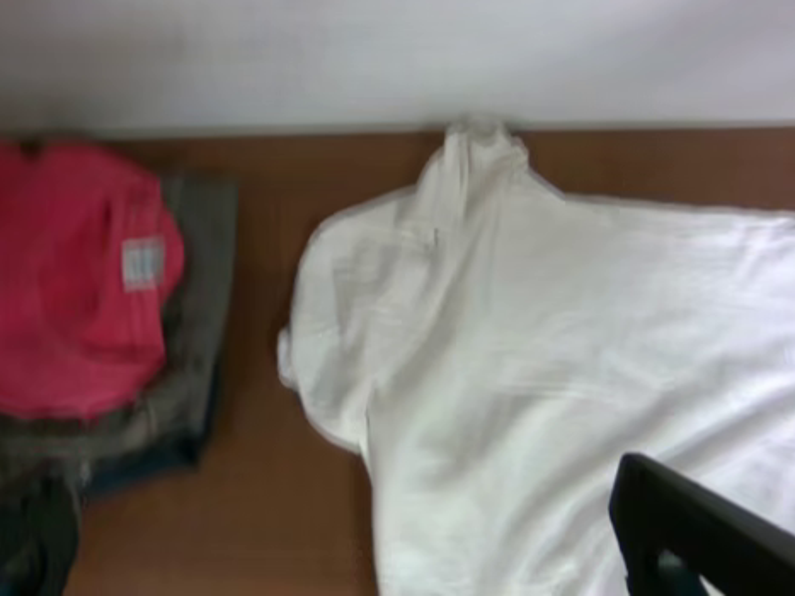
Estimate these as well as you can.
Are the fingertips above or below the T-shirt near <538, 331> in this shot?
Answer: below
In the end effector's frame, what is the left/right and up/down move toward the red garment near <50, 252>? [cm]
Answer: left by 24.2 cm, then down by 9.6 cm
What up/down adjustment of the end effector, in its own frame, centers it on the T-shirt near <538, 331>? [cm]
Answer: down by 17.7 cm
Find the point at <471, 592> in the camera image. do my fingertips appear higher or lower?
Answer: higher
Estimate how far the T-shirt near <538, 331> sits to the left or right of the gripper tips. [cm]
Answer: right by 16.9 cm
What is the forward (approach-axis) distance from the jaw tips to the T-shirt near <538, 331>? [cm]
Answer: 35.7 cm
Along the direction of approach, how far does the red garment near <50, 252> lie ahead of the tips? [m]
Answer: 0.342 m
